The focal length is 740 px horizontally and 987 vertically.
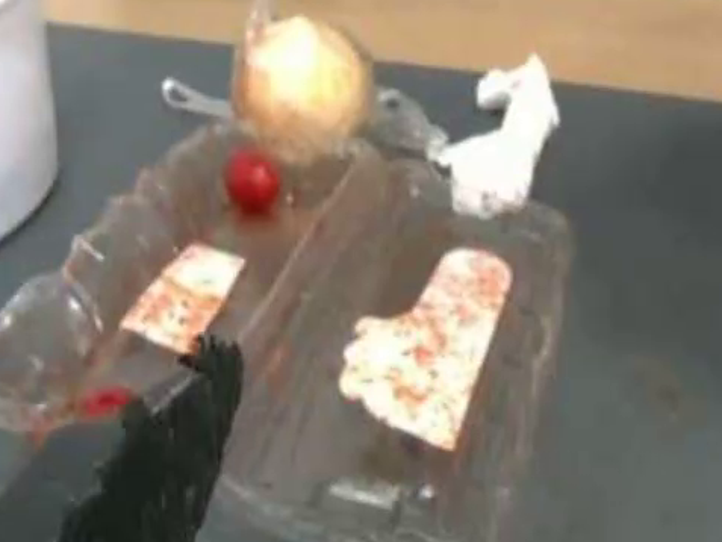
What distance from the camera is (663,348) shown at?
31.7 cm

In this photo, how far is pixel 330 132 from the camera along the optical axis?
17.81 inches

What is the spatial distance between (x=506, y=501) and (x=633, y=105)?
31.5 centimetres

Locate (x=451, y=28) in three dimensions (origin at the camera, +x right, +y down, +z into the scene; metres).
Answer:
(0.080, -0.156, 0.644)

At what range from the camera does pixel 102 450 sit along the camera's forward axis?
0.095 meters

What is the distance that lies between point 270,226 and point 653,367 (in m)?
0.206

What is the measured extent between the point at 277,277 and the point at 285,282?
2.8cm

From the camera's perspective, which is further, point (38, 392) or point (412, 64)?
point (412, 64)

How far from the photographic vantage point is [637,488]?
0.263m

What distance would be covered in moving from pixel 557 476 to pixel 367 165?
0.188 metres

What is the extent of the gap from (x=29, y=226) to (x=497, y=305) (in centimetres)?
26.1

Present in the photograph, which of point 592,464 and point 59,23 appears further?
point 59,23

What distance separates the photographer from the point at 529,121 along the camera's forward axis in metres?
0.440

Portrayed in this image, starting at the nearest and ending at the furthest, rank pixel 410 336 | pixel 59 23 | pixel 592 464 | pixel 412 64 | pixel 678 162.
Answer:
pixel 592 464
pixel 410 336
pixel 678 162
pixel 412 64
pixel 59 23

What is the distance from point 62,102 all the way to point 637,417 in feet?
1.430

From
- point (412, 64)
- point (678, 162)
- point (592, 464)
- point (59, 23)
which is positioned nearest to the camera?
point (592, 464)

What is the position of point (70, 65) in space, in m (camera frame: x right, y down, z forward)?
(-0.213, -0.113, 0.610)

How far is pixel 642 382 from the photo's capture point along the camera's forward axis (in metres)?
0.304

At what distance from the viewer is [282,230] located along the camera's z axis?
15.91 inches

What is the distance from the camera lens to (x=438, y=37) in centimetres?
62.7

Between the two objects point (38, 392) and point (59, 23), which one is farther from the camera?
point (59, 23)

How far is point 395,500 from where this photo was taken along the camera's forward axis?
273mm

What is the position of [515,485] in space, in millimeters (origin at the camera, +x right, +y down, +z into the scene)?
(59, 61, 272)
